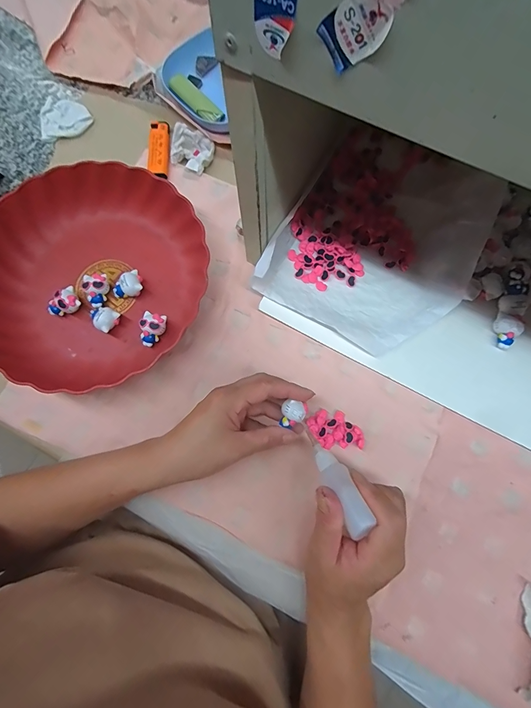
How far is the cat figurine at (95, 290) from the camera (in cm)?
36.5
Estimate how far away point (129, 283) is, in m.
0.352
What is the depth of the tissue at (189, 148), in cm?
40.3
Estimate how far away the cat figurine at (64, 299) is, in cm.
36.1
